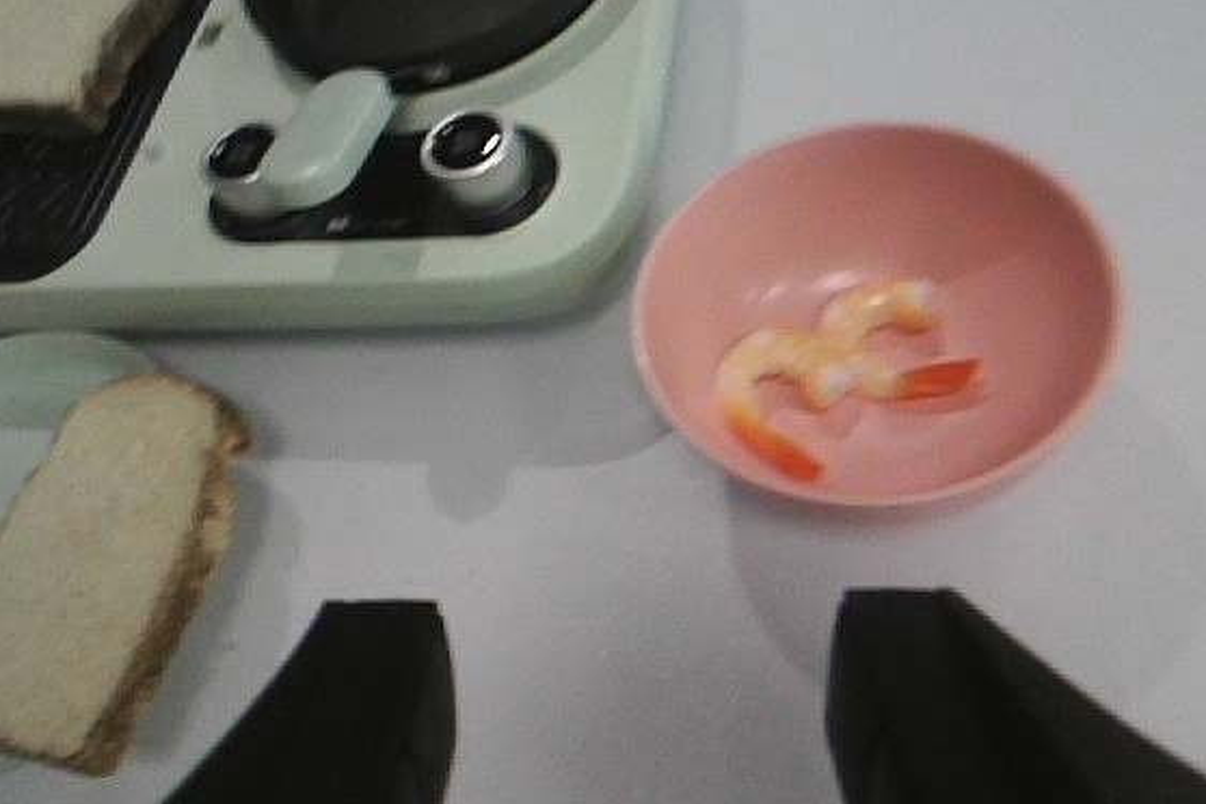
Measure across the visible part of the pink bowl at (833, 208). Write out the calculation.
Actual size ≈ 13.1 cm
Edges: (632, 316), (1118, 316)
Size in the image = 1118 - 632 = 486 px
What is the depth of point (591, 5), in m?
0.393
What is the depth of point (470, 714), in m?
0.327
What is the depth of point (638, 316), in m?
0.311
